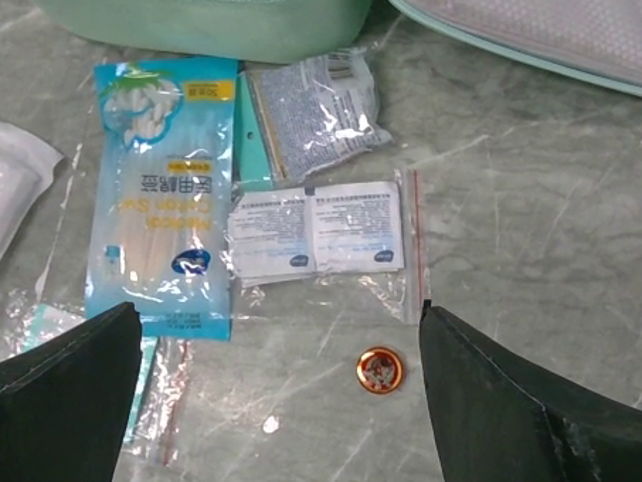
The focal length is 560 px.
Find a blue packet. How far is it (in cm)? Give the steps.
Location: (163, 197)
Endpoints: (157, 335), (163, 61)
Span in the image = √((163 - 157)² + (335 - 61)²) = 274 px
Actual span ≈ 17.1 cm
Distance = focal length · actual span / span in the image = 560 · 17.1 / 274 = 34.9 cm
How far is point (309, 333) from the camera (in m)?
0.327
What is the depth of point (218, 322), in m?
0.334
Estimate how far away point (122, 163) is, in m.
0.340
